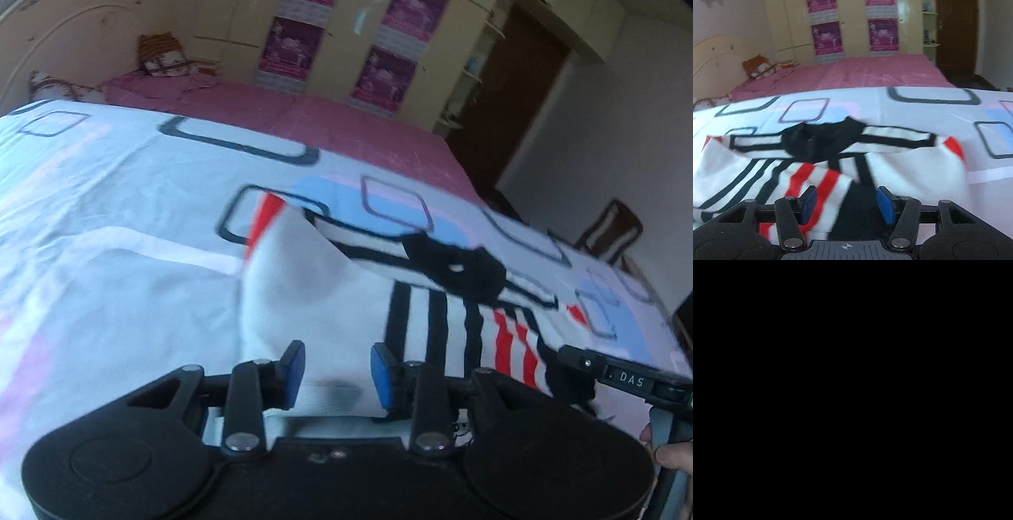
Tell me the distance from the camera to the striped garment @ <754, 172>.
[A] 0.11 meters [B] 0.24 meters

B

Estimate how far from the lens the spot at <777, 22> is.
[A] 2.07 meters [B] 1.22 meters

A

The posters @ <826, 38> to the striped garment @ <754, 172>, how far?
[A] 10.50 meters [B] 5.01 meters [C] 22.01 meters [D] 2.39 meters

D

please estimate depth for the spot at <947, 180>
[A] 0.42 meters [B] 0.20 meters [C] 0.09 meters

B

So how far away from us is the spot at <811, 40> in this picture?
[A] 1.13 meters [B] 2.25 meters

B

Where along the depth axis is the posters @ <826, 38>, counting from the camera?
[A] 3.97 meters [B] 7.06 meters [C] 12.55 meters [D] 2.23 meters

D

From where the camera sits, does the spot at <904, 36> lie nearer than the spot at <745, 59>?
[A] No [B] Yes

A

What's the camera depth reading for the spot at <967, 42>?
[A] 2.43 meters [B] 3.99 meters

A

